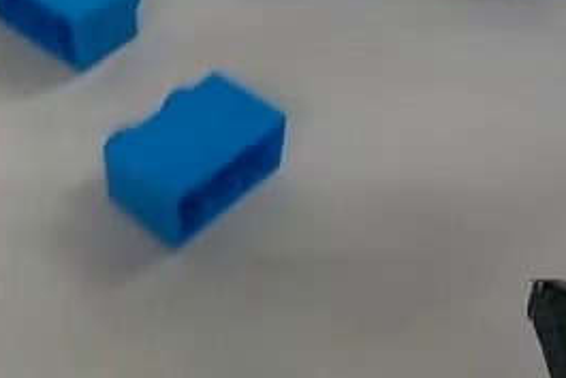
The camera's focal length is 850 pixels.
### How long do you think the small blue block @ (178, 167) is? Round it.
Approximately 0.03 meters.

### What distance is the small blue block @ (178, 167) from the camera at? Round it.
Approximately 0.16 meters.

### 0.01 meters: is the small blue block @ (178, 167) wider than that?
Yep.

